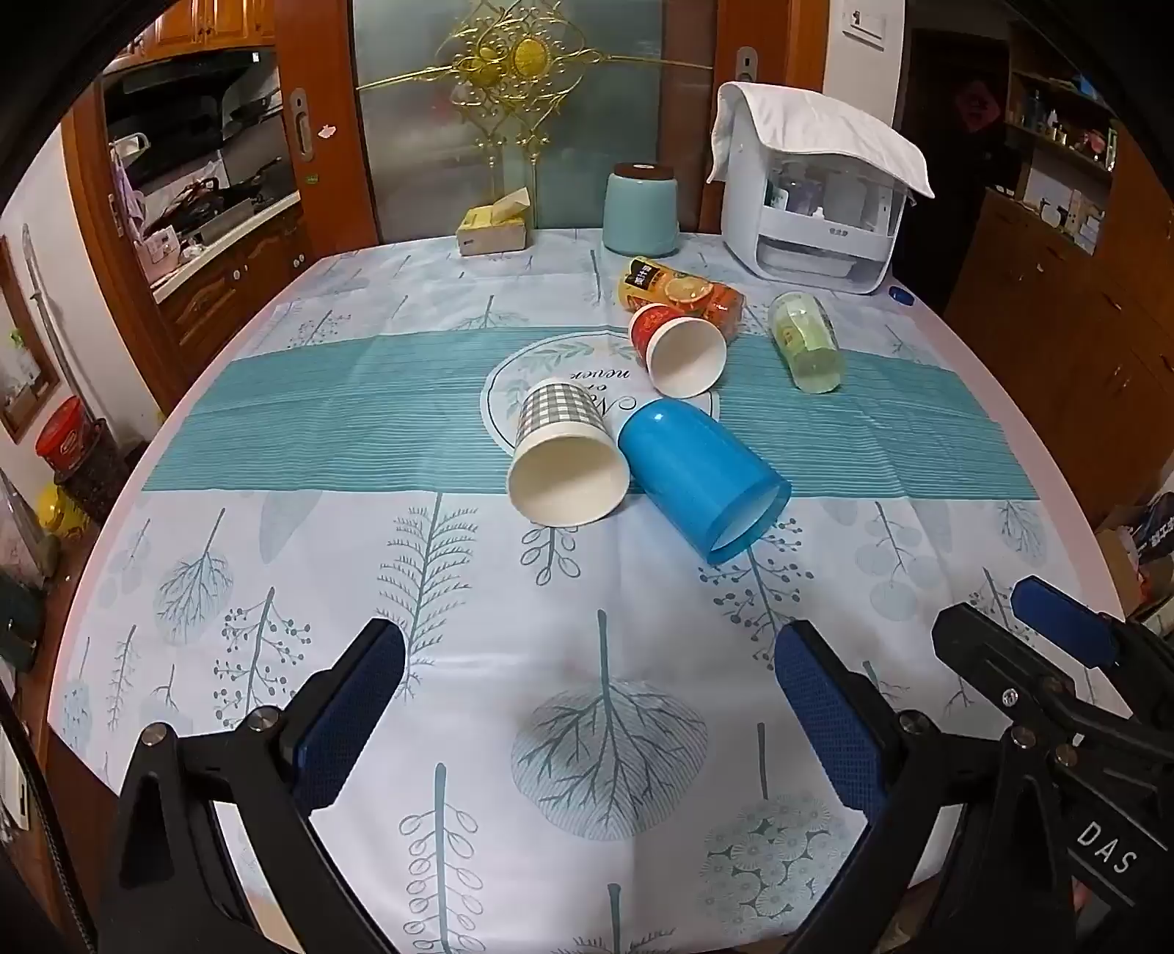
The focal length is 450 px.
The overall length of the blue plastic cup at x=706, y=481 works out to 117 millimetres.
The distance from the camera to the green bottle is 371 millimetres.
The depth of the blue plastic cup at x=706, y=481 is 246 millimetres.
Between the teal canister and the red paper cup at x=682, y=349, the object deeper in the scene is the teal canister.
